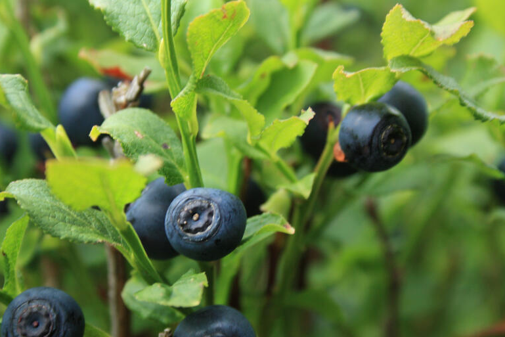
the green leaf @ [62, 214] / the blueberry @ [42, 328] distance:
0.4 in
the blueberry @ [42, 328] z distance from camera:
3.0 in
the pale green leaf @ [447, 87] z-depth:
3.1 in
